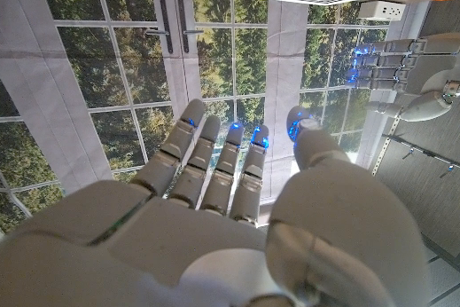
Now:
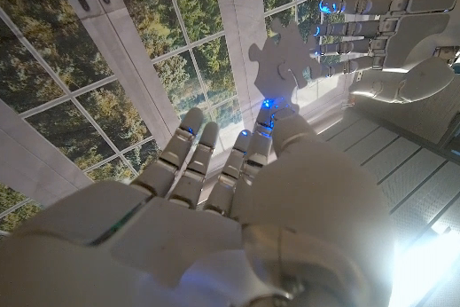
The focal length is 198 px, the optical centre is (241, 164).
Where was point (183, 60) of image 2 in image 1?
[227, 106]
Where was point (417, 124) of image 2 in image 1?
[433, 231]
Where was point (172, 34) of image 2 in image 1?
[224, 85]
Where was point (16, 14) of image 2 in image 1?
[123, 43]
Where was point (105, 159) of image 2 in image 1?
[135, 166]
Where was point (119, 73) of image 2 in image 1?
[174, 101]
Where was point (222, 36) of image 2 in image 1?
[263, 97]
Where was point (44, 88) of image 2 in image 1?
[116, 95]
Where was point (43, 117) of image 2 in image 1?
[104, 116]
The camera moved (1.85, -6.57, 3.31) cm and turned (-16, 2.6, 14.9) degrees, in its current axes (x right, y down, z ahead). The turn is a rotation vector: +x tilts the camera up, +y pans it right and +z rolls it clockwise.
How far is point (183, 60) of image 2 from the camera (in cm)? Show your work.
In image 1: (227, 106)
Lens distortion: small, but non-square pixels can throw off triangulation
Estimated depth ≈ 58.7 cm
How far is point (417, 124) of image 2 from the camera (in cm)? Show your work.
In image 1: (433, 231)
Lens distortion: small, but non-square pixels can throw off triangulation
Estimated depth ≈ 173.1 cm
